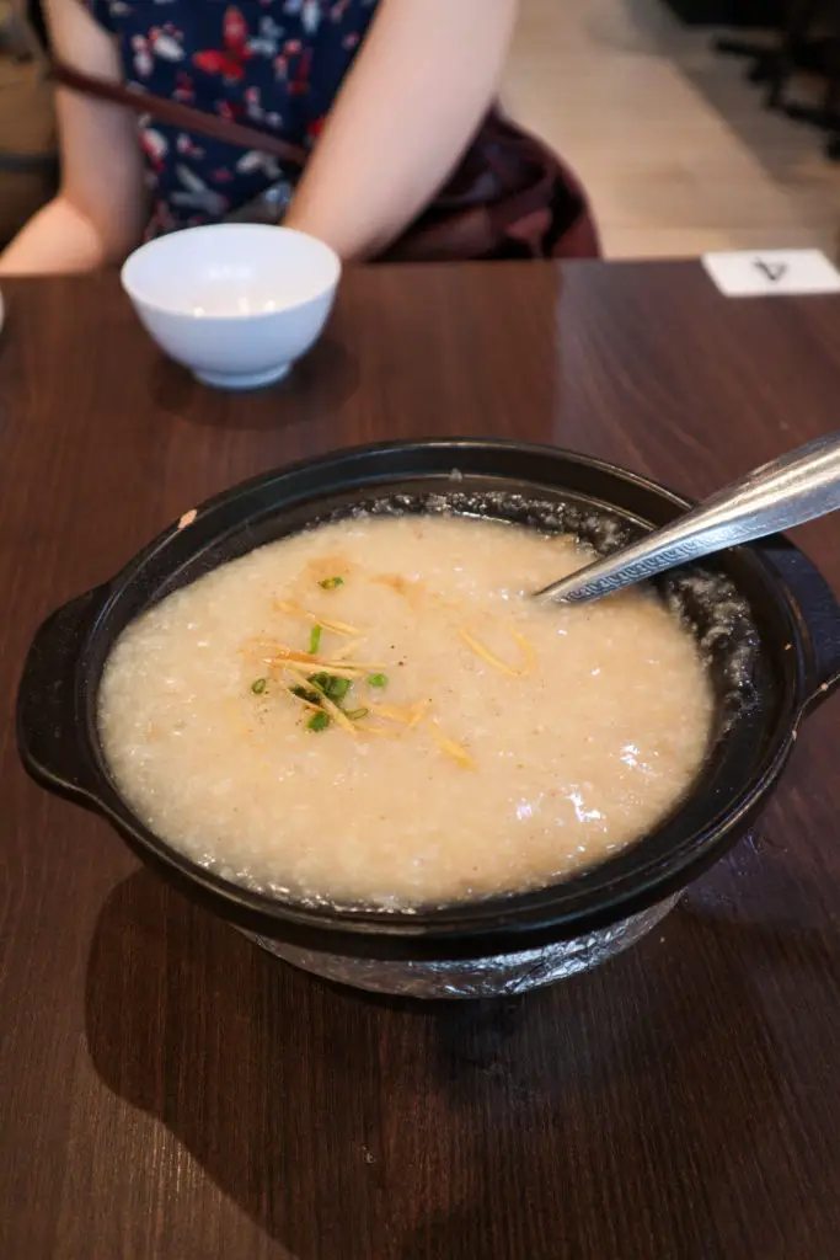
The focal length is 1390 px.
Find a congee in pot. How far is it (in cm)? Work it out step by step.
Pixel: (402, 713)
Edges: (100, 717), (710, 713)
Span in pixels = sqrt((710 - 100)^2 + (717 - 713)^2) = 610 px
True span ≈ 20.3 cm
Distance = focal length * true span / span in pixels = 1390 * 20.3 / 610 = 46.3 cm
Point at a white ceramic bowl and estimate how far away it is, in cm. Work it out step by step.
Pixel: (233, 299)
Edges: (124, 289), (331, 302)
Span in pixels = sqrt((331 - 124)^2 + (302 - 289)^2) = 207 px
True span ≈ 10.2 cm
Distance = focal length * true span / span in pixels = 1390 * 10.2 / 207 = 68.5 cm
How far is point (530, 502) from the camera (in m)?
0.52
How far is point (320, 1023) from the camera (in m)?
0.45
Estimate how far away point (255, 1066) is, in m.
0.44
